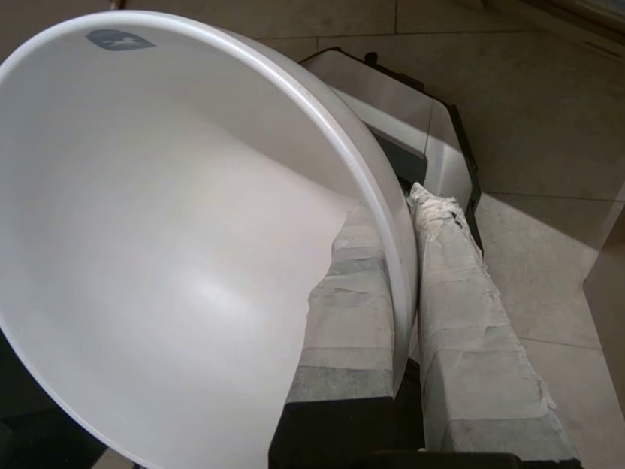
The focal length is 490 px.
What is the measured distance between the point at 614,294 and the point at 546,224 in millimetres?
276

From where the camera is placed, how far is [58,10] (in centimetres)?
116.3

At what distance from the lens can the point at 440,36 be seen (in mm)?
1000

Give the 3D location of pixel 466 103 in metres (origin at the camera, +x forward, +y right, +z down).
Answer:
(1.006, 0.329, -0.281)

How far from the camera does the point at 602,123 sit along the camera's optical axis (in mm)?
912

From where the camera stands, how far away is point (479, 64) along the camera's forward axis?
98.1cm

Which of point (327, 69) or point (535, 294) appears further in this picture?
point (535, 294)

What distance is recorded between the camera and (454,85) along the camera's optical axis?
39.75 inches

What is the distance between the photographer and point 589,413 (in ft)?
3.351

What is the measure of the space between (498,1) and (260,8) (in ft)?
1.800

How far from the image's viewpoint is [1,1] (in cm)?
105.2

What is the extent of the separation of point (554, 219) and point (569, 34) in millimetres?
369

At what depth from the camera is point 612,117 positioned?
0.902m

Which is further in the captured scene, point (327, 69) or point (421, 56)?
point (421, 56)

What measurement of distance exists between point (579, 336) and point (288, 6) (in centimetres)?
99.0

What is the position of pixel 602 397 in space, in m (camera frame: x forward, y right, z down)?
(1.003, 0.641, 0.360)

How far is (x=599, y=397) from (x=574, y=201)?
442 millimetres

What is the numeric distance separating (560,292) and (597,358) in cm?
16.6

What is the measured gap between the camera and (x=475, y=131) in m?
1.009

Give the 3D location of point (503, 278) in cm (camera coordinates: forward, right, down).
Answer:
(104.6, 42.9, 9.8)

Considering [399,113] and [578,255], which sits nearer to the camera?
[399,113]
